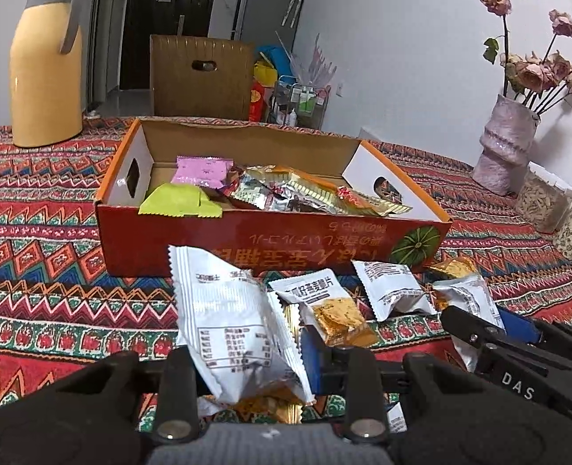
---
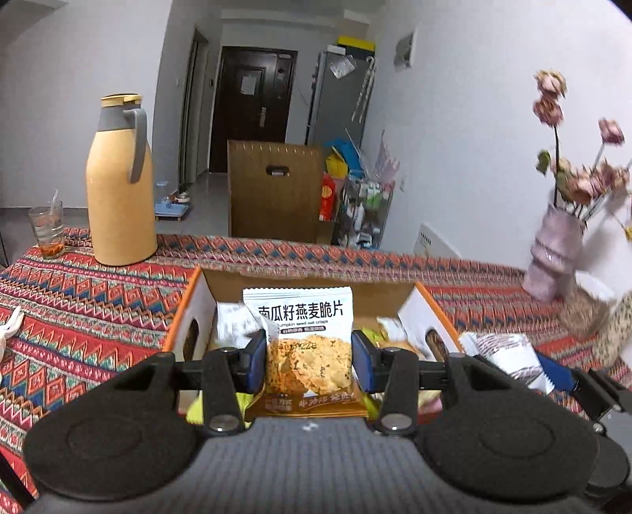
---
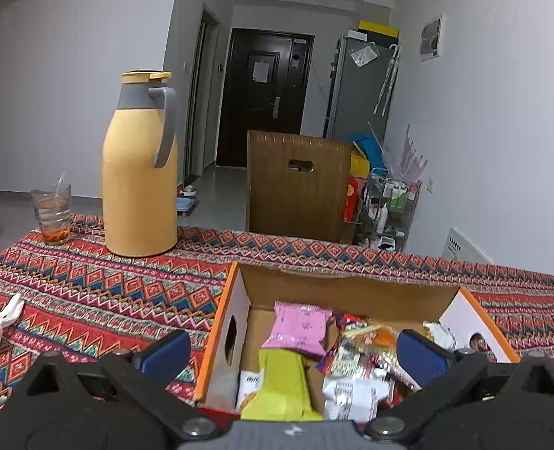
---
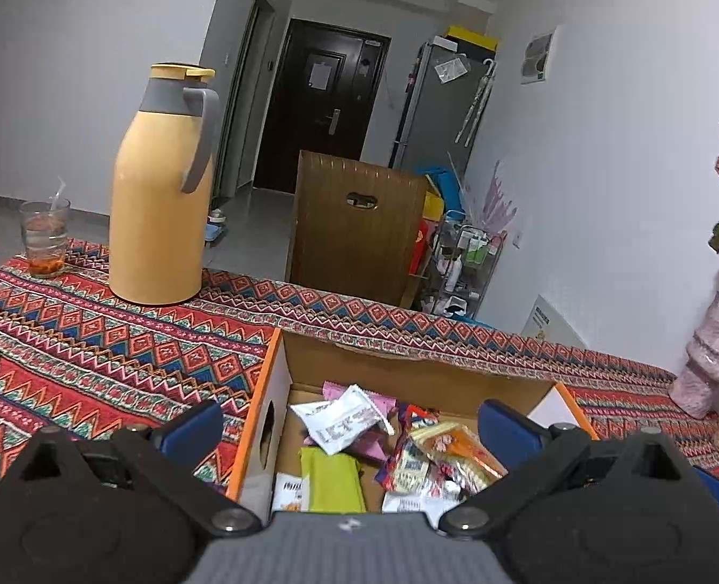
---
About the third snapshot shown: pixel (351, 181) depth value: 78.0 in
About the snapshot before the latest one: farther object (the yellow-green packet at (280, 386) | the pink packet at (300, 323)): the pink packet
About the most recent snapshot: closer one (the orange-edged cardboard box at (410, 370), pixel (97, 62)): the orange-edged cardboard box at (410, 370)
